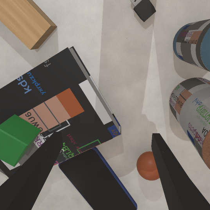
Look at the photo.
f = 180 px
Roughly how far is the phone at 97,181 from the ball at 147,166 in the actual scene? (in cm) Number only.
Answer: 10.0
Looking at this photo, what's the depth of the phone at 97,181? (in cm) Number only.
Answer: 31.0
the depth at the ball at 147,166? (in cm) Number only.
Answer: 25.6
I want to know how far the cube at 12,140 is from the camera. (in cm) Number only.
Answer: 22.4
Now find how far the plug at 143,9 is from the cube at 12,140. (in cm) Number only.
Answer: 21.9
The book at 50,109 is it farther from camera than the plug at 143,9?
Answer: yes
